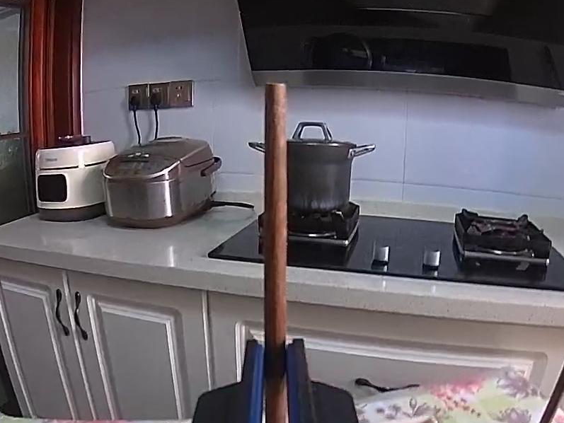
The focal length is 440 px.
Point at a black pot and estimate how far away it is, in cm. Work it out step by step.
Location: (318, 165)
Edge pixels: (302, 211), (333, 139)
Size in the image = sqrt((333 - 302)^2 + (211 - 139)^2) = 78 px
Real size ≈ 17.5 cm
Distance from the camera = focal length * real size / size in the image = 440 * 17.5 / 78 = 98.7 cm
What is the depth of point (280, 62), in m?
1.125
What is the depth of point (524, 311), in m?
0.664
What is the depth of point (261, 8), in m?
1.013
